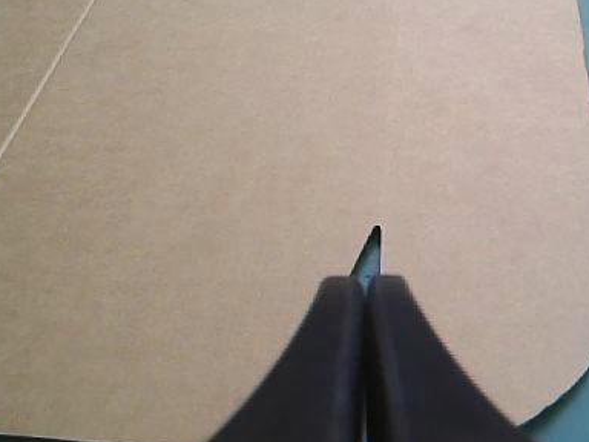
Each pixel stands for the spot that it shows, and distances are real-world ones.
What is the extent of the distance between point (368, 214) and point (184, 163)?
8.4 cm

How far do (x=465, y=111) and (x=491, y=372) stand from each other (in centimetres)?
12.7

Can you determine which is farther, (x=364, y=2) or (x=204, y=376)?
(x=364, y=2)

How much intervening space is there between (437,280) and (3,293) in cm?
16.3

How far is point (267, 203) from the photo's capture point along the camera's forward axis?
0.32m

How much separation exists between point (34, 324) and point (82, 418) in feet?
0.14

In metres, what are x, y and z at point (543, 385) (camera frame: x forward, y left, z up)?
(0.265, -0.086, -0.056)

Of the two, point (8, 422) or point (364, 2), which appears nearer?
point (8, 422)

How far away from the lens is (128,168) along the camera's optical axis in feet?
1.09

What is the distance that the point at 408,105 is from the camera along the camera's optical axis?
346mm

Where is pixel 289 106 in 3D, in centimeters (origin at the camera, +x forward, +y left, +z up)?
(34.9, 0.3, 5.3)

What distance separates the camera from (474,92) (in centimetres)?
34.9

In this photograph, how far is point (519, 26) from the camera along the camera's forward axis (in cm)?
37.6

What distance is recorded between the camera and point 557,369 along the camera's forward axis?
0.27 meters

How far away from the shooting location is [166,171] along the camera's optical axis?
33.3cm

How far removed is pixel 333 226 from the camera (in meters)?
0.31

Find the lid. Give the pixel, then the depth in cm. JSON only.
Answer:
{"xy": [244, 103], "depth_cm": 35.2}
